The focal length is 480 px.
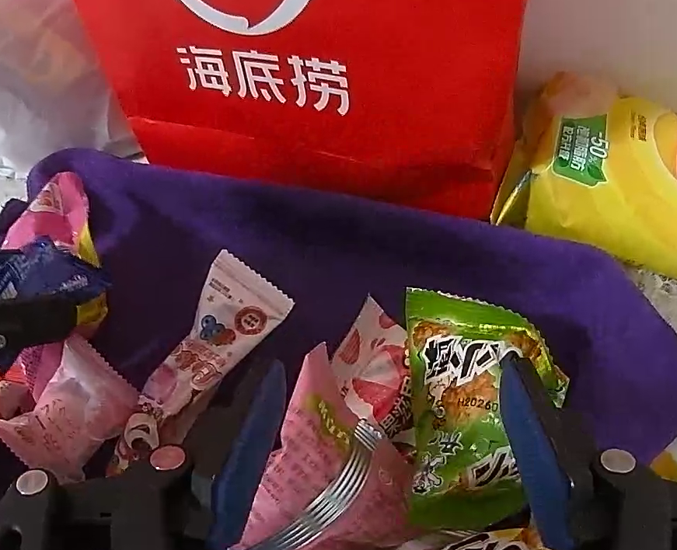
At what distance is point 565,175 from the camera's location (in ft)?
0.673

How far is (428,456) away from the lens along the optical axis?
5.25 inches

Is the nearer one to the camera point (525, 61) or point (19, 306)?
point (19, 306)

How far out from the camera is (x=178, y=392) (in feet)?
0.613

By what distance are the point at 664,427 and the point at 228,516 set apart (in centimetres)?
17.1

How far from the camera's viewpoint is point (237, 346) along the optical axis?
198 mm

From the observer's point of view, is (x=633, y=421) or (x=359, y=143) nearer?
(x=633, y=421)

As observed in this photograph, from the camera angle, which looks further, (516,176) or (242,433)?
(516,176)

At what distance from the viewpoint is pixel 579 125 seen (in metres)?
0.214

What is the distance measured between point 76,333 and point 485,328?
0.582ft

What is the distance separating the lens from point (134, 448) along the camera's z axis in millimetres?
180

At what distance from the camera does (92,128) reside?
28.8 centimetres

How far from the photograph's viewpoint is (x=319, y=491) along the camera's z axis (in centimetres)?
12.5

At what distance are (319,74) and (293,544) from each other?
6.79 inches

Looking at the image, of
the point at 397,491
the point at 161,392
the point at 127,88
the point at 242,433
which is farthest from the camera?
the point at 127,88

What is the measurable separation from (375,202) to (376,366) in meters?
0.077

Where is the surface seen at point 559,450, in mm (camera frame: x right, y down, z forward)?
(38, 31, 73)

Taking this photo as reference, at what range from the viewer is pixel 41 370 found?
0.647 ft

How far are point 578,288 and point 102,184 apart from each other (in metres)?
0.269

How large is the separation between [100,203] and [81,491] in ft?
0.790

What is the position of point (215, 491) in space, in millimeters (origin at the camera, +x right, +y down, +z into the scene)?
(-21, 36, 73)

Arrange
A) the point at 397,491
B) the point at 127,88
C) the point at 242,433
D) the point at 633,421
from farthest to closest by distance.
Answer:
the point at 127,88, the point at 633,421, the point at 397,491, the point at 242,433

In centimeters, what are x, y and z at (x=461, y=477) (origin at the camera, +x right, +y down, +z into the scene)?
(3.4, 5.9, 12.8)
